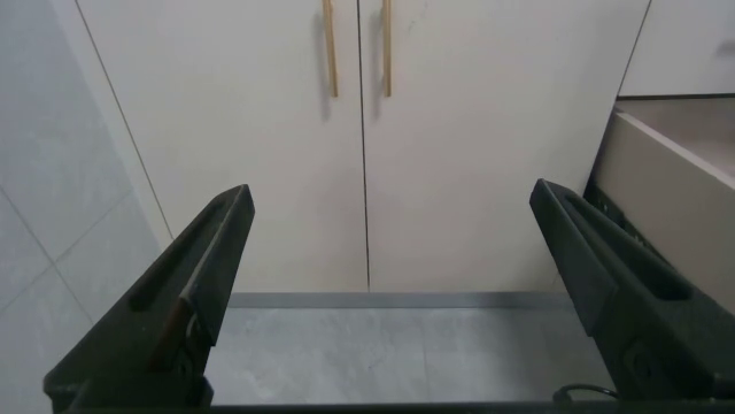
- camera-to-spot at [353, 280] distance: 811 mm
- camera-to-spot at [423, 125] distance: 601 mm
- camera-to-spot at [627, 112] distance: 592 mm
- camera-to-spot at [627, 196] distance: 576 mm
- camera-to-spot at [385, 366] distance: 815 mm
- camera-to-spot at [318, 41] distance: 526 mm
